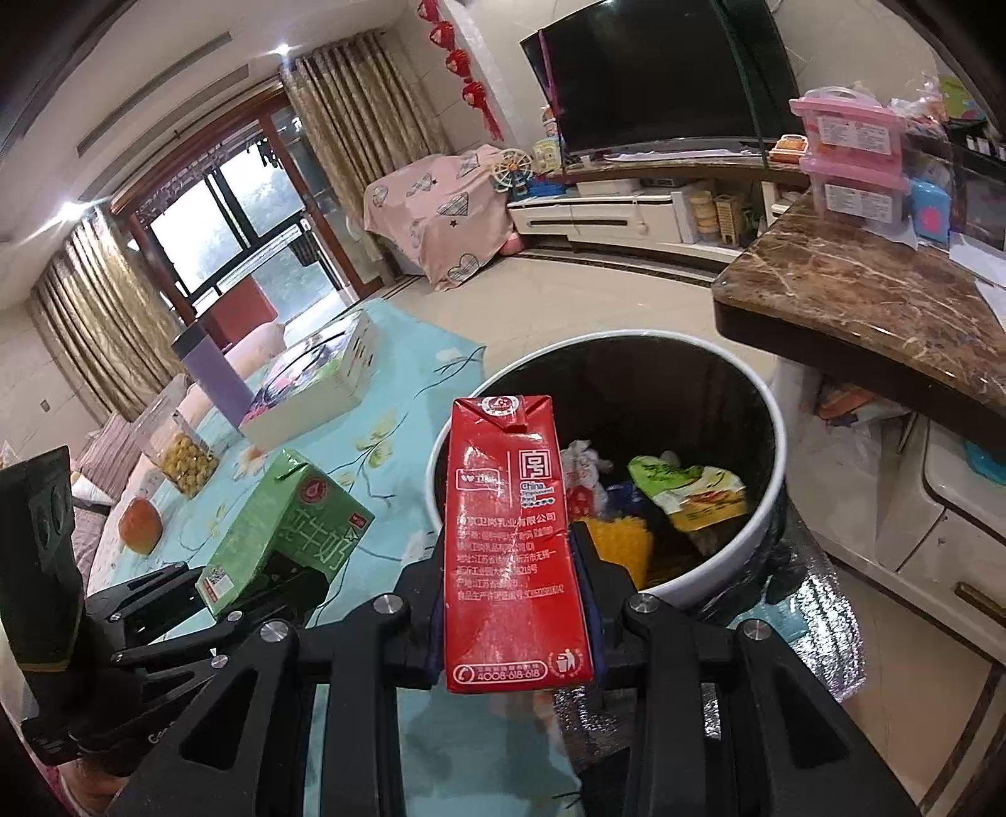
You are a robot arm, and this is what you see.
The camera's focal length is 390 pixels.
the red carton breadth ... 3.1 cm
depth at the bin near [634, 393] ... 29.0 cm
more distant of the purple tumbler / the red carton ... the purple tumbler
